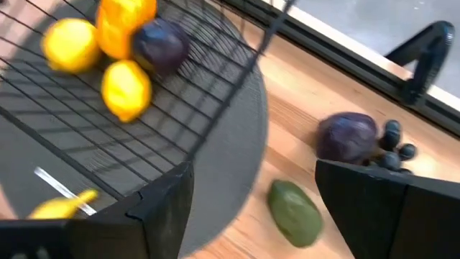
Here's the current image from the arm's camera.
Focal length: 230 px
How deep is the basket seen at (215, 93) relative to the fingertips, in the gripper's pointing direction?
Approximately 0.198 m

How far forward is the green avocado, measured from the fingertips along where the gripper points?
Approximately 0.094 m

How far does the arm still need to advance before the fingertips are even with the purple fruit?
Approximately 0.114 m

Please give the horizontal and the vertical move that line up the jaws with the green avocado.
0.050 m to the right; 0.103 m down

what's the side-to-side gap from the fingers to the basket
0.036 m to the left

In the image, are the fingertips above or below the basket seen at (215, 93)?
Below

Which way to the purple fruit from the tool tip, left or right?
Right

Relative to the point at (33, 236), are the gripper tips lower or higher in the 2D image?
Higher

